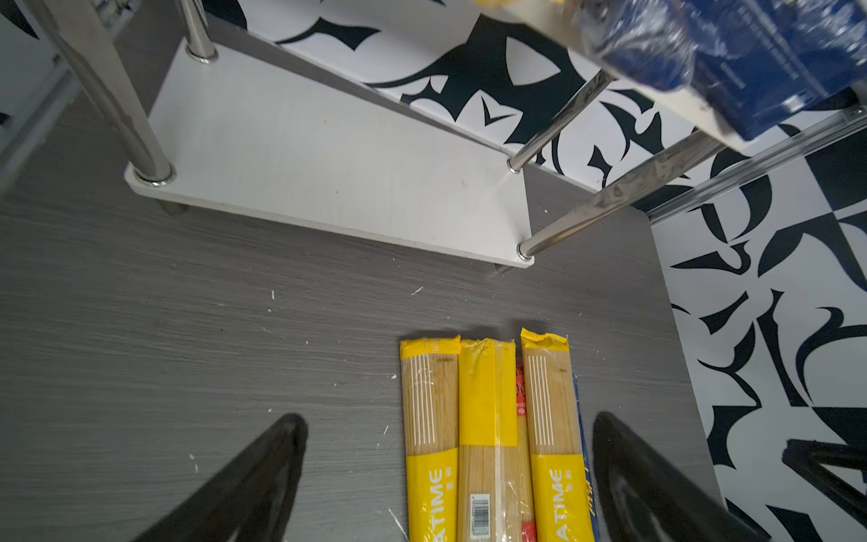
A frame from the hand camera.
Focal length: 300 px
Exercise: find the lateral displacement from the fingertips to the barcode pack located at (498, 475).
Right: 6.6 cm.
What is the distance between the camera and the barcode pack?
35.4 cm.
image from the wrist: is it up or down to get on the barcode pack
Down.
